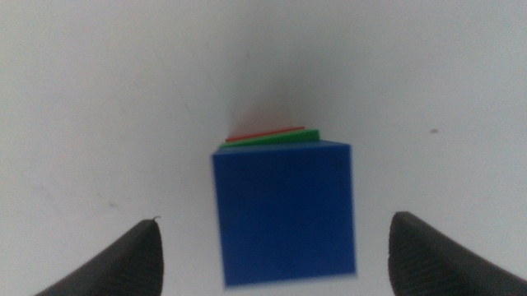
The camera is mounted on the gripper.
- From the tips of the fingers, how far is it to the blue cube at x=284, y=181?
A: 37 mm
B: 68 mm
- A: 37 mm
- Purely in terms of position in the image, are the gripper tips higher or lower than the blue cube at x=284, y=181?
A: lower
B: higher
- A: lower
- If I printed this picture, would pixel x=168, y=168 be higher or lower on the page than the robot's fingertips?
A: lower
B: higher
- B: higher
